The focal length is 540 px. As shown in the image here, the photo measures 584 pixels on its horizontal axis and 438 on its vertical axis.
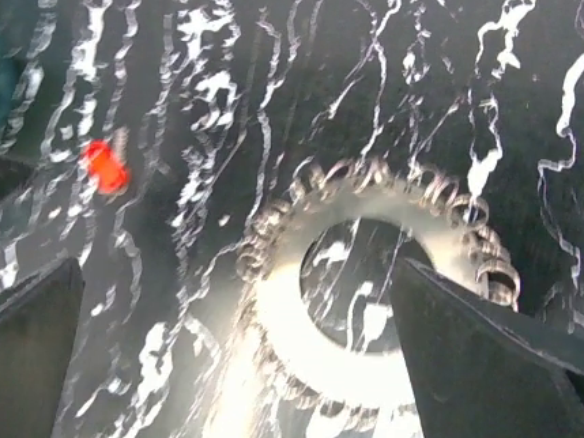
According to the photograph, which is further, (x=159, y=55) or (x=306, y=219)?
(x=159, y=55)

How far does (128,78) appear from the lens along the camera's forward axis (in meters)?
0.411

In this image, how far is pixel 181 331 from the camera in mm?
376

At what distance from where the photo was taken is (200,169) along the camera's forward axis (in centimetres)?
38.3

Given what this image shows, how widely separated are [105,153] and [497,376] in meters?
0.372

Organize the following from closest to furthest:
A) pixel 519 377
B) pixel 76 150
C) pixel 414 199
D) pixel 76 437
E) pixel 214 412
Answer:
pixel 519 377, pixel 414 199, pixel 214 412, pixel 76 437, pixel 76 150

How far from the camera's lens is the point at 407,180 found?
0.336 meters

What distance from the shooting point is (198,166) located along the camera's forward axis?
0.384 metres

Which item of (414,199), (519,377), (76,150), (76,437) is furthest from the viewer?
(76,150)

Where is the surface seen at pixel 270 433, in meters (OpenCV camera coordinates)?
(-0.015, 0.138, 0.349)

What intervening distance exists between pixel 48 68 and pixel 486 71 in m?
0.349

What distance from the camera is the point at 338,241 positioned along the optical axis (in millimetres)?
347

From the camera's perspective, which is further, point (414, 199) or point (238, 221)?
point (238, 221)

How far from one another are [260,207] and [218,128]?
0.068 m

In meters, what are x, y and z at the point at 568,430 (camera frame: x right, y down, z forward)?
(0.036, 0.027, 0.073)

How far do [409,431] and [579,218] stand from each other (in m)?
0.154

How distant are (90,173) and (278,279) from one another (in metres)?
0.180

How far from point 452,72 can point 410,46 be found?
32 mm

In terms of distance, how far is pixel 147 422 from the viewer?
37.7 cm

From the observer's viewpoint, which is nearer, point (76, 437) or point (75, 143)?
point (76, 437)

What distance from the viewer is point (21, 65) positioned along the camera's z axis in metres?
0.450

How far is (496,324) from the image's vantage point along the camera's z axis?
0.098 metres

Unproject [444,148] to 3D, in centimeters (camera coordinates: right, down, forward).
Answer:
(9.2, -4.3, 33.2)
